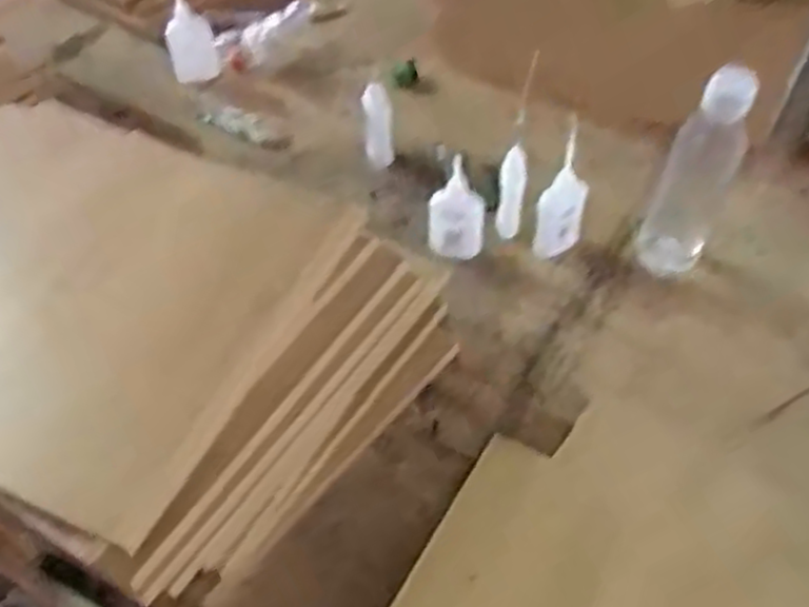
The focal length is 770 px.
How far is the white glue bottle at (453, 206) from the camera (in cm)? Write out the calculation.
Opposite edges: (457, 153), (457, 259)
Real size ~ 9.2 cm
Size in pixels = 259 - 153 = 106 px
Distance = focal length * real size / size in pixels = 770 * 9.2 / 106 = 66.8 cm
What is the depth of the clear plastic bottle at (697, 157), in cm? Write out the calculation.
Opposite edges: (745, 66), (654, 275)
Real size ~ 18.2 cm
Size in pixels = sqrt((745 - 654)**2 + (275 - 66)**2) = 228 px
Distance = focal length * real size / size in pixels = 770 * 18.2 / 228 = 61.5 cm
